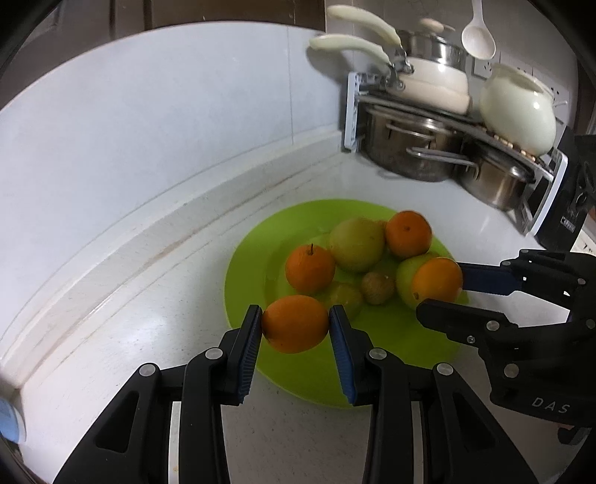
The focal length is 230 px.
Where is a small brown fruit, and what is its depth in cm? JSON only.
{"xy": [377, 287], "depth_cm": 16.9}
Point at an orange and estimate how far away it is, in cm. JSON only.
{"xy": [294, 323], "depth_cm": 10.5}
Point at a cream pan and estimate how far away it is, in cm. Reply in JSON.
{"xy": [428, 77], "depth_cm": 23.6}
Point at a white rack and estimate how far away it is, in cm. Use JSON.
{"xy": [352, 111], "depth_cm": 34.5}
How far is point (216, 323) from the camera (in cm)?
18.0
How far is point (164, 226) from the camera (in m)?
0.224
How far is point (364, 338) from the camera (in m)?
0.088
